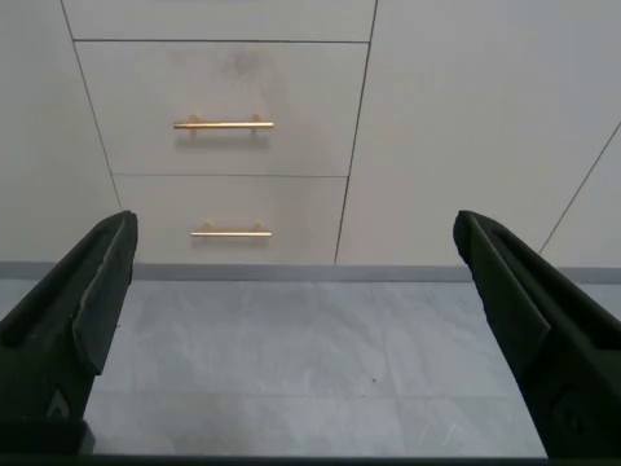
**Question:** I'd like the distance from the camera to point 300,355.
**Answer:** I'd estimate 80.4 centimeters.

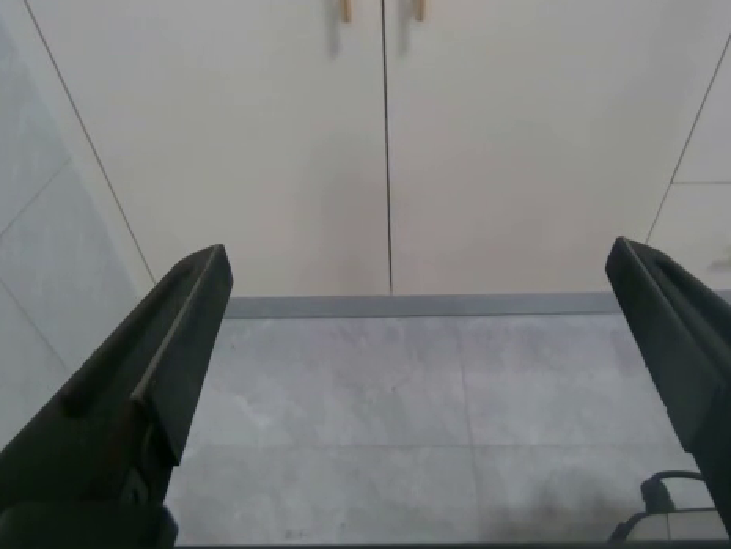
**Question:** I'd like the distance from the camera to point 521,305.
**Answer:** I'd estimate 97.7 centimeters.

